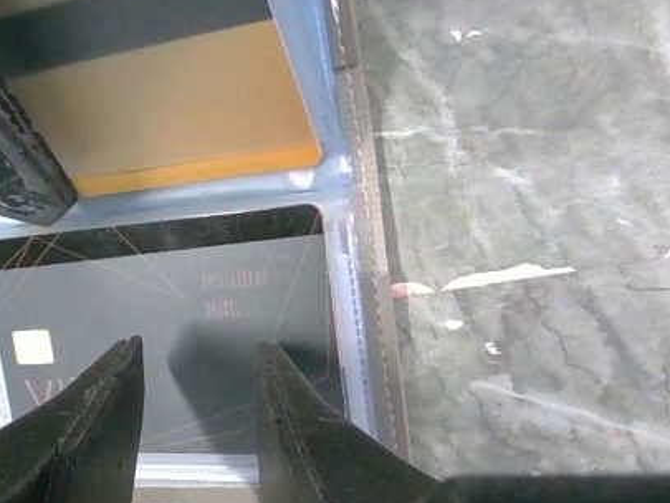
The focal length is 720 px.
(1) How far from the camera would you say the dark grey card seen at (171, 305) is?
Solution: about 15.4 centimetres
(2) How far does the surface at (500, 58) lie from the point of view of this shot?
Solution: about 14.7 centimetres
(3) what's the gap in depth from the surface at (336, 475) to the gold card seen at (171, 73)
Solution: about 5.4 centimetres
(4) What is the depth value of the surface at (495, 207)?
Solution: about 15.1 centimetres
